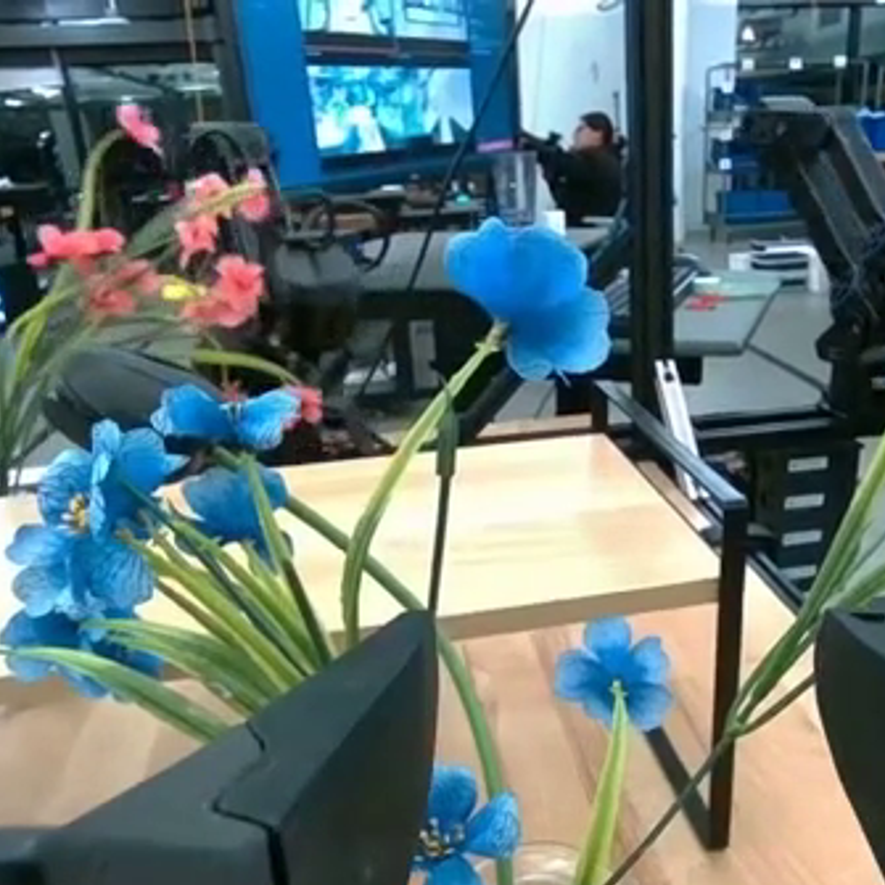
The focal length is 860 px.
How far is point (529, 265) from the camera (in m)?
0.167
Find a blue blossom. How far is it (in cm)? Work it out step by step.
Position in the image: (513, 265)
Edge pixels: (498, 321), (585, 260)
Size in pixels = √((585 - 498)² + (321 - 260)²) = 106 px
True size ≈ 2.1 cm
Distance = focal length × true size / size in pixels = 860 × 2.1 / 106 = 17.0 cm
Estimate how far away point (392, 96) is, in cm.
134.3
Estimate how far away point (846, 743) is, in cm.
9.7
